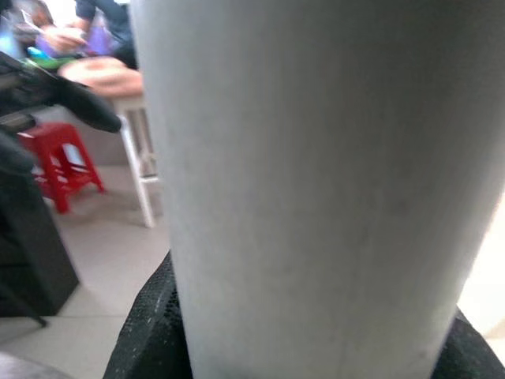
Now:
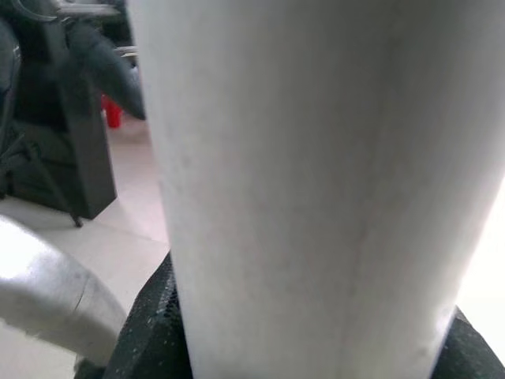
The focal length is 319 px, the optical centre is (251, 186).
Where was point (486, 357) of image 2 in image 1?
on the gripper
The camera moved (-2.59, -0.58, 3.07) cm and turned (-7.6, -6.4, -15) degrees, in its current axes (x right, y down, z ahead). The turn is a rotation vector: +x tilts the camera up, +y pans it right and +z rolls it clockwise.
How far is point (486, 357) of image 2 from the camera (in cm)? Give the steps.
Match in image 1: it moves with the camera, so can't triangulate
Estimated depth ≈ 6.0 cm
